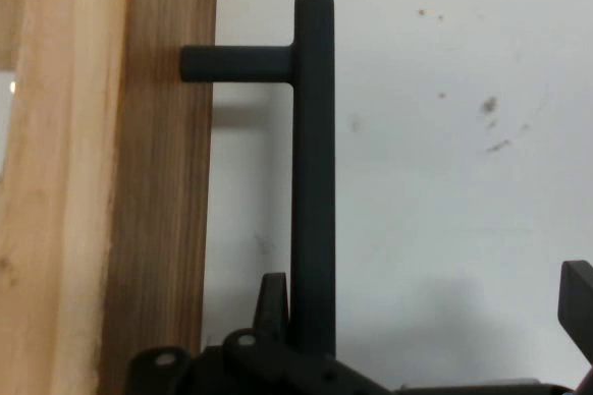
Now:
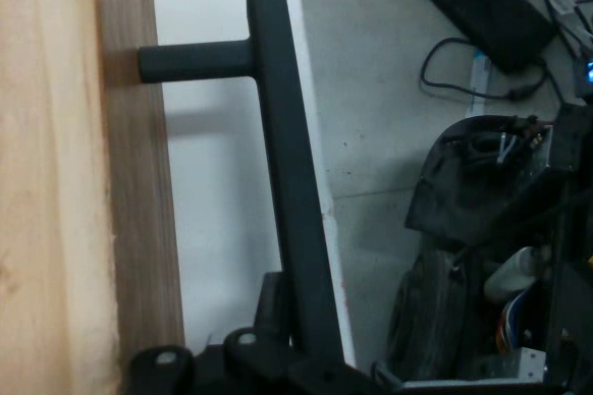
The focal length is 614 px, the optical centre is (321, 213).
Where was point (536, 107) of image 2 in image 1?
out of view
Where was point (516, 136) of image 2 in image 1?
out of view
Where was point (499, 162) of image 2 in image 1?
out of view
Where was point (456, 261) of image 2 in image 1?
out of view
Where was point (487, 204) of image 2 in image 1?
out of view
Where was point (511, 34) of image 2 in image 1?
out of view
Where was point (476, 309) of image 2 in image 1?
out of view
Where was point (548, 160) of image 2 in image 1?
out of view
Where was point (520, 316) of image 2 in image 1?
out of view
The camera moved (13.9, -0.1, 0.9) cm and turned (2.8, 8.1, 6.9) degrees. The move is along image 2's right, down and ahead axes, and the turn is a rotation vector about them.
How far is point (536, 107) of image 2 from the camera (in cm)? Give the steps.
Match in image 1: out of view, so can't triangulate
Depth by eye ≈ 97.0 cm
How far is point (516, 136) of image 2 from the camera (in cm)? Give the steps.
Match in image 1: out of view, so can't triangulate
Depth by eye ≈ 72.4 cm
